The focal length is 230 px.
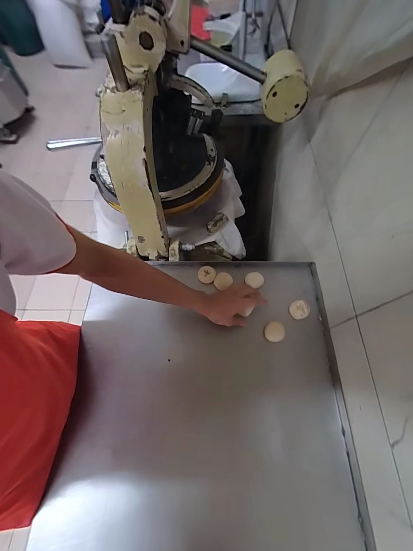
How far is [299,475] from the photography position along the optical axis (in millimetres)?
489

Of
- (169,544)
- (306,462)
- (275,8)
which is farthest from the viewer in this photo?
(275,8)

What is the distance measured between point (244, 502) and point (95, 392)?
1.298 feet

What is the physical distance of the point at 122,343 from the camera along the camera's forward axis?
599 millimetres

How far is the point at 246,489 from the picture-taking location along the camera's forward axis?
0.475 m

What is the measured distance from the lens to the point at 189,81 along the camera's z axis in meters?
0.529

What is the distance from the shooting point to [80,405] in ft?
1.739

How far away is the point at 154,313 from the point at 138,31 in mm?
598

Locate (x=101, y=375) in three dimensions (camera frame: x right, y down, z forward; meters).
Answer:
(-0.263, 0.248, 0.567)

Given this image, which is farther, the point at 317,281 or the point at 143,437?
the point at 317,281

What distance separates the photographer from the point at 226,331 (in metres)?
0.639

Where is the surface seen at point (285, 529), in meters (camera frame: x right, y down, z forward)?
(0.149, 0.477, 0.428)

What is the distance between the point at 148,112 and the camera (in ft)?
1.549

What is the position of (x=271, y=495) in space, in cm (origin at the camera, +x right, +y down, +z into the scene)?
(13.4, 45.2, 46.8)

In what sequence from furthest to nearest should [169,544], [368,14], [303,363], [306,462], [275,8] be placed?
1. [275,8]
2. [303,363]
3. [306,462]
4. [169,544]
5. [368,14]

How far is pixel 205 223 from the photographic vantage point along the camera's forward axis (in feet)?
2.485

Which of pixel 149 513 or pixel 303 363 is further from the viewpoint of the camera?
pixel 303 363

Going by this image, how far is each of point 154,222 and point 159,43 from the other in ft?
1.113

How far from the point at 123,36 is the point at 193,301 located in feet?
1.697

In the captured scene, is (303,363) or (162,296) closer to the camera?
(162,296)

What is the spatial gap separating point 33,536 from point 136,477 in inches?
7.86

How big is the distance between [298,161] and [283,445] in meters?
0.895

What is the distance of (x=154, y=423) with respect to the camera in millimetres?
550
